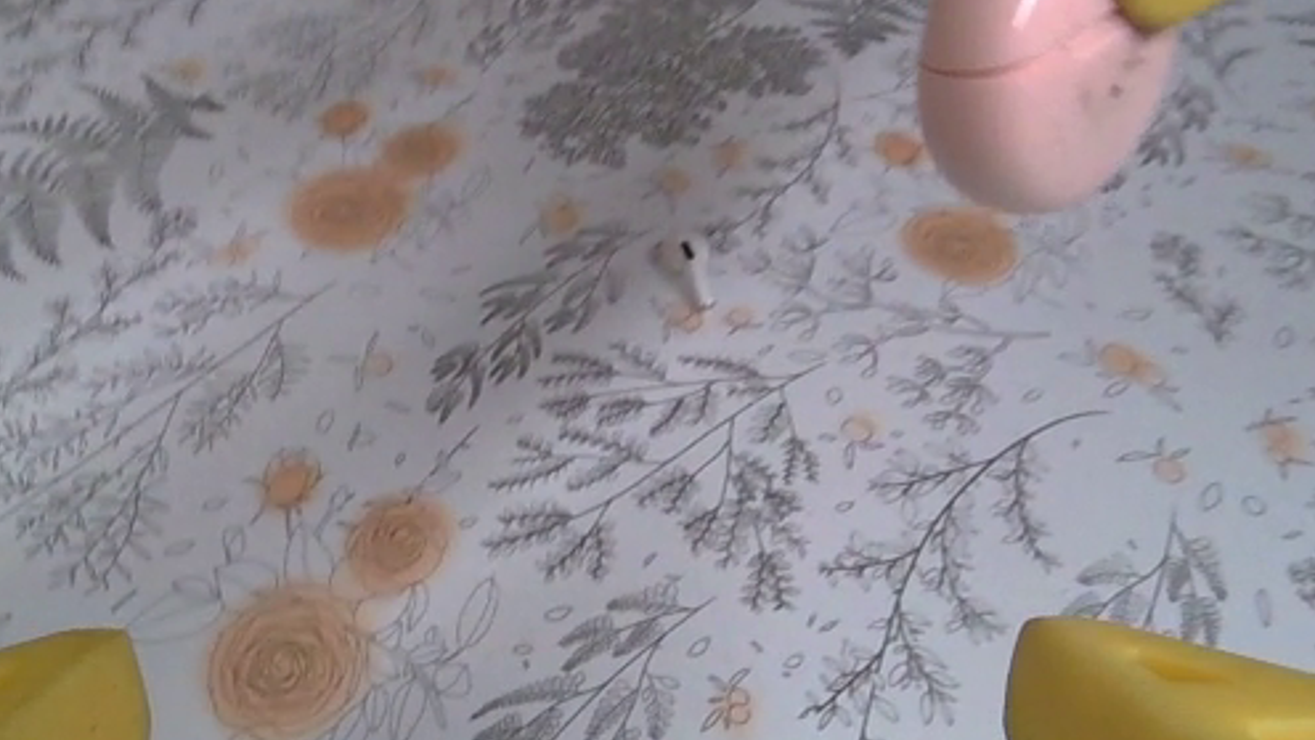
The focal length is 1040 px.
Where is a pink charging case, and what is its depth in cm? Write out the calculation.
Location: (1037, 78)
Opposite edges: (918, 107), (1121, 14)
Size in the image = sqrt((1121 - 918)**2 + (107 - 14)**2) = 223 px
Real size ~ 3.1 cm
Depth = focal length * real size / size in the image = 1040 * 3.1 / 223 = 14.5 cm
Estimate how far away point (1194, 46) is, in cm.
45.7
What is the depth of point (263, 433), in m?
0.308
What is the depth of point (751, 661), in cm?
25.9
